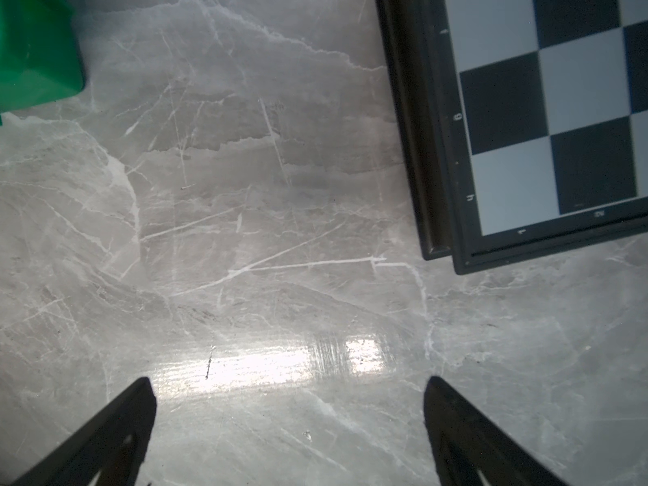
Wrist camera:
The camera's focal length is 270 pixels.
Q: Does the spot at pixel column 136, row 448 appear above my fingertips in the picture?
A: nope
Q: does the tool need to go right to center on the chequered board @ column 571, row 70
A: yep
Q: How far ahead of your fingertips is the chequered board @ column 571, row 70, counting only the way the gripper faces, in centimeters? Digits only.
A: 7.9
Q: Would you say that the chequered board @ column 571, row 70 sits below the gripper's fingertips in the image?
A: nope
